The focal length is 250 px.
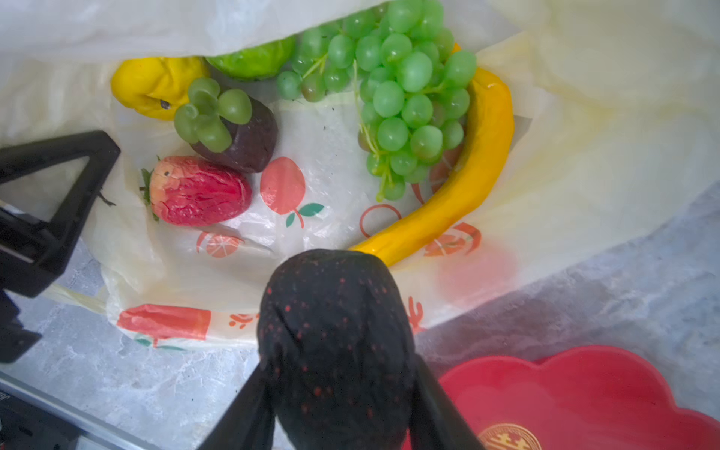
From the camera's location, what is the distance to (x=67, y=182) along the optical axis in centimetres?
14.6

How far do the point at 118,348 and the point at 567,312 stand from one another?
0.401 metres

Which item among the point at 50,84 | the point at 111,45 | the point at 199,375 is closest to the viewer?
the point at 111,45

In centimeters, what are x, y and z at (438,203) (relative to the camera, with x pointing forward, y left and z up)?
(17.7, -6.6, 1.5)

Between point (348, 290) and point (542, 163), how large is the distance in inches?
5.60

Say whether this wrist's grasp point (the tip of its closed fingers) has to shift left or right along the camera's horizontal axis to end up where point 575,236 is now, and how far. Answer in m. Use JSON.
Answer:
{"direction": "right", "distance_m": 0.110}

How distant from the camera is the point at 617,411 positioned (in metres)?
0.189

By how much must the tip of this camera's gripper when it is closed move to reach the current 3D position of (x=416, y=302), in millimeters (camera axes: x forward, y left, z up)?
(55, -42, 8)

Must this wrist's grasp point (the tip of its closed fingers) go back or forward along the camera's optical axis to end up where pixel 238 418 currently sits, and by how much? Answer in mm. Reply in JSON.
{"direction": "back", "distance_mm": 34}

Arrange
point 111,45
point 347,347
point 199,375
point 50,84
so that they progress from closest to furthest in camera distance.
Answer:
1. point 347,347
2. point 111,45
3. point 50,84
4. point 199,375

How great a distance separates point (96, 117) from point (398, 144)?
0.593 ft

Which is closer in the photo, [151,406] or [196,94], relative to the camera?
[196,94]

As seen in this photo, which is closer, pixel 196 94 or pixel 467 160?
pixel 196 94

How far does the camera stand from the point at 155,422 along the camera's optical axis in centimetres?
24.5

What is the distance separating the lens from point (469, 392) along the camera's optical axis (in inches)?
8.52

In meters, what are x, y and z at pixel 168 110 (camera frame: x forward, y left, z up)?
(0.183, 0.127, 0.077)

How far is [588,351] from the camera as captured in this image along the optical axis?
0.158m

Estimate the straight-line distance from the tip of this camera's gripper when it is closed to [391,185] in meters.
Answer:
0.114

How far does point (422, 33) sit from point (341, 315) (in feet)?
0.499

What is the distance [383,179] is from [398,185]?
0.016 metres

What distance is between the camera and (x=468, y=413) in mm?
219

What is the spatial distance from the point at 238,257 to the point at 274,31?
0.519 ft

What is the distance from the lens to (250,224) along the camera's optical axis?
21.3 cm

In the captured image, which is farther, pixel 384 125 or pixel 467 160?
pixel 467 160

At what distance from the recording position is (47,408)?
252 millimetres

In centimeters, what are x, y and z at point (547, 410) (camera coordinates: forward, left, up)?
(21.3, -17.3, -14.6)

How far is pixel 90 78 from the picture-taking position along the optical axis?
14.4 centimetres
